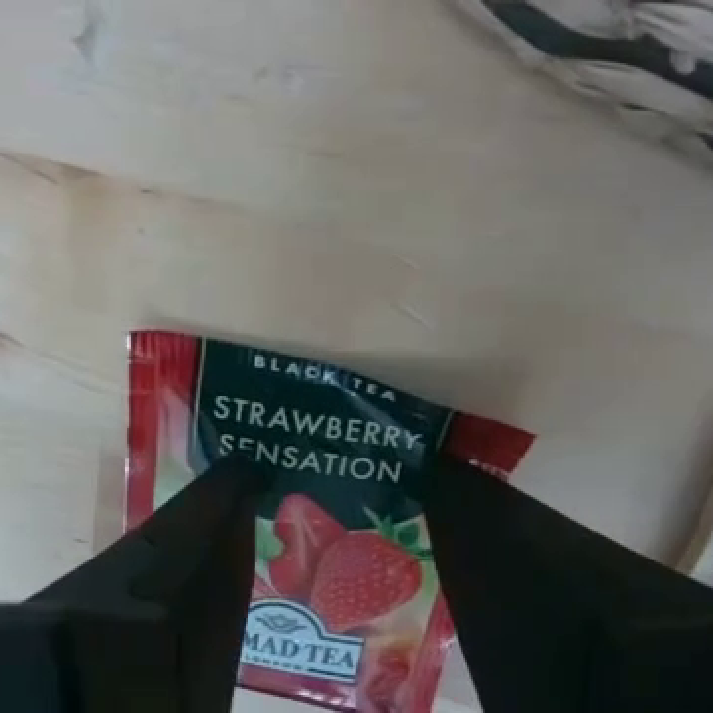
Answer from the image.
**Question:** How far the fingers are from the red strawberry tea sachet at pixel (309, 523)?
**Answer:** 1.1 cm

